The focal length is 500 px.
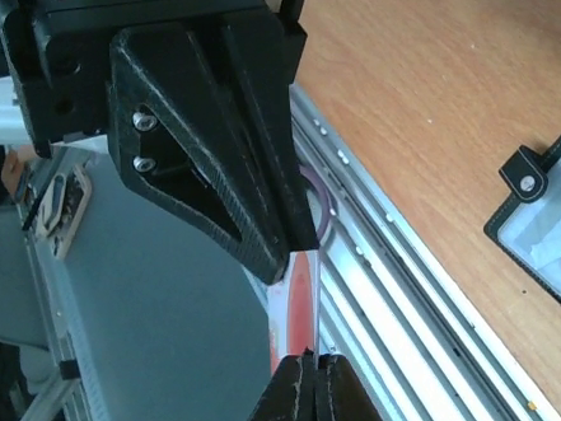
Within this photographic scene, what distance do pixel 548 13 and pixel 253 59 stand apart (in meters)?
0.26

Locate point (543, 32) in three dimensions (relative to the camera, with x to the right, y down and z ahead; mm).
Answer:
(173, -117, 314)

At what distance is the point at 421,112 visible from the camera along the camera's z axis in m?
0.38

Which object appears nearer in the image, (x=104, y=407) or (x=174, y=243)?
(x=174, y=243)

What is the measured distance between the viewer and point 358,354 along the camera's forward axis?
0.40m

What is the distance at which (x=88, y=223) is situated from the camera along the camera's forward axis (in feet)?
2.53

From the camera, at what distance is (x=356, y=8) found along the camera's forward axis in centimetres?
43.1

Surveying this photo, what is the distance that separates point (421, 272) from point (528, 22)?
18.9cm

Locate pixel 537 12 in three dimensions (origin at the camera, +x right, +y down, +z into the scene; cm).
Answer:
(17.1, -13.2, 31.8)

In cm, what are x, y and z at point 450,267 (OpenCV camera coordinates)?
(12.2, 4.1, 35.1)

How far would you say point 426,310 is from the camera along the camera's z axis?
0.36 meters

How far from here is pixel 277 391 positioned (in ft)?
0.25

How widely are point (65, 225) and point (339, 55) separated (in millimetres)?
552

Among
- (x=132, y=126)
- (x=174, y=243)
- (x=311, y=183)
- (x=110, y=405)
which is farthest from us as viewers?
(x=110, y=405)

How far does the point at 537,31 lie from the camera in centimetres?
31.7

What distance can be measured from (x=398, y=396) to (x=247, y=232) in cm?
28.5

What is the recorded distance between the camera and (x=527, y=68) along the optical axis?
32.0 cm

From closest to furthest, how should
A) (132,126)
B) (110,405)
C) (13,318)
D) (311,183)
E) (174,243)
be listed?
(132,126) → (311,183) → (174,243) → (110,405) → (13,318)

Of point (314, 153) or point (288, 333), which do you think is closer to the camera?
point (288, 333)

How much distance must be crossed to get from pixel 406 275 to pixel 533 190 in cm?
12.6

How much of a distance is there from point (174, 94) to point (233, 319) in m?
0.40

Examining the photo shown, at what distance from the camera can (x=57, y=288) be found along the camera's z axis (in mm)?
836

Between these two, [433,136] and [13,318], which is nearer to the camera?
[433,136]
